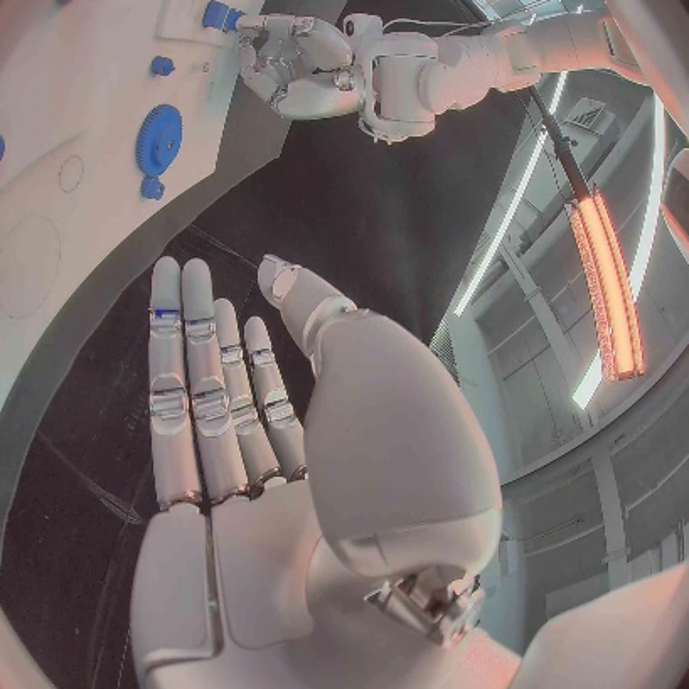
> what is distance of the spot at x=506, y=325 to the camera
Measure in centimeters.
230.6 cm
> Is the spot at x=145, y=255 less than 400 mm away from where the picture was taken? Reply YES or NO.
YES
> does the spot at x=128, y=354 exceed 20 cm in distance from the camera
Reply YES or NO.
YES
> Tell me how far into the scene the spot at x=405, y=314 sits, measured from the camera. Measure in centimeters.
127.1 cm
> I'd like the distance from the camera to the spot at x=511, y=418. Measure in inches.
82.8 in
